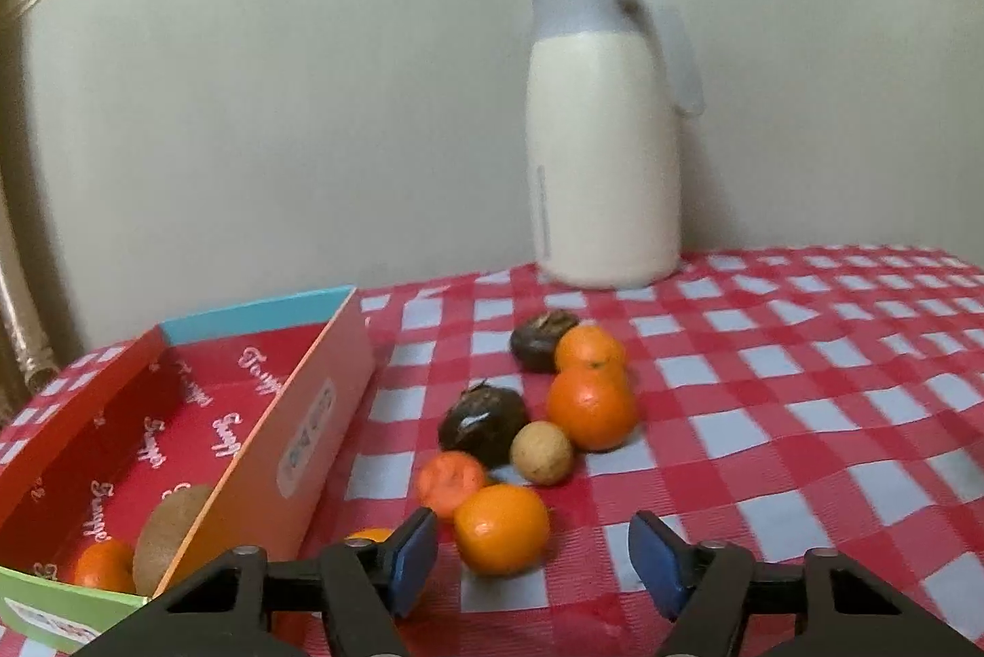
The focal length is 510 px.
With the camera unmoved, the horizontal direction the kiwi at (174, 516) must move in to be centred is right.
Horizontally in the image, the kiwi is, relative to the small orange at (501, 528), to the left.
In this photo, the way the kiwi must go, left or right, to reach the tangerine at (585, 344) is right.
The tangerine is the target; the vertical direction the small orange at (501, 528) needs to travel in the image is up.
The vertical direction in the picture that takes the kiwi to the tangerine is up.
